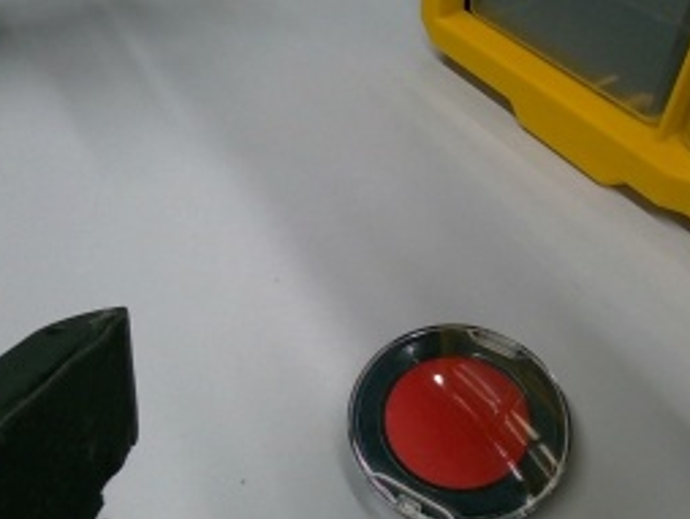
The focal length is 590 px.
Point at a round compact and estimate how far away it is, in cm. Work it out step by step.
Pixel: (457, 414)
Opposite edges: (351, 429), (569, 429)
Span in the image = 569 - 351 = 218 px
Physical span: about 6.0 cm
Distance = focal length * physical span / span in the image = 590 * 6.0 / 218 = 16.2 cm
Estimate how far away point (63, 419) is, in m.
0.072
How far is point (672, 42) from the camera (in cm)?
19.5
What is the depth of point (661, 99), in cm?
20.7
